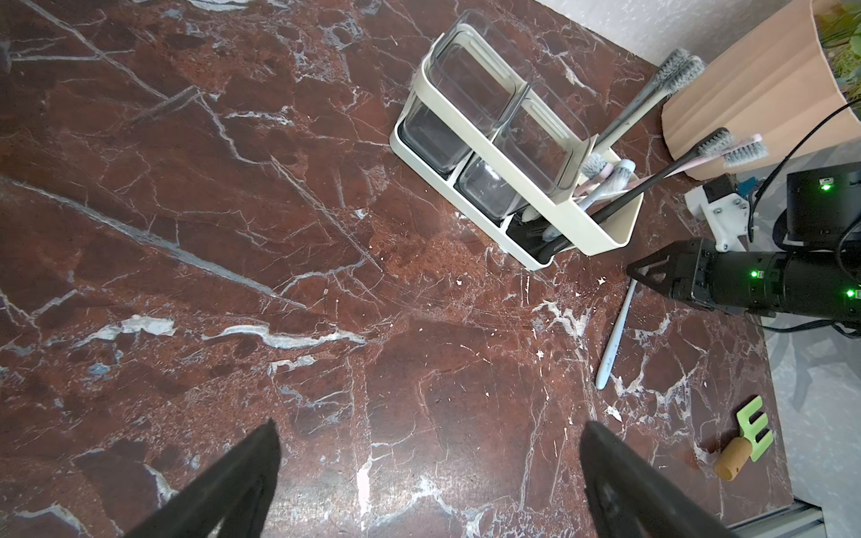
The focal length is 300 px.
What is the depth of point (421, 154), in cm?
31.2
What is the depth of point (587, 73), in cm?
47.7
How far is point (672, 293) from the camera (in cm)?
35.4
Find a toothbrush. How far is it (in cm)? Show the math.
Position in the image: (608, 359)
Edges: (598, 389), (634, 280)
Apparent size = sqrt((634 - 598)^2 + (389 - 280)^2) = 115 px
Physical size ≈ 15.9 cm
Distance = focal length * physical size / apparent size = 300 * 15.9 / 115 = 41.5 cm
